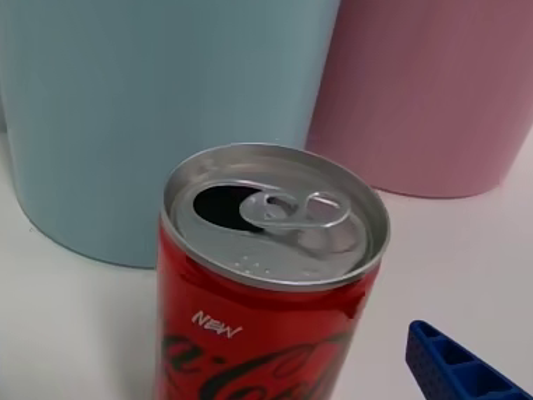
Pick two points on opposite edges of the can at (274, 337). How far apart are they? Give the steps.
Real span ≈ 4.6 cm
Endpoints: (158, 298), (342, 361)
Span in pixels = √((342 − 158)² + (361 − 298)²) = 194 px
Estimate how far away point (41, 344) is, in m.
0.21
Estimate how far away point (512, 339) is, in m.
0.23
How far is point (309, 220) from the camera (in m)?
0.12
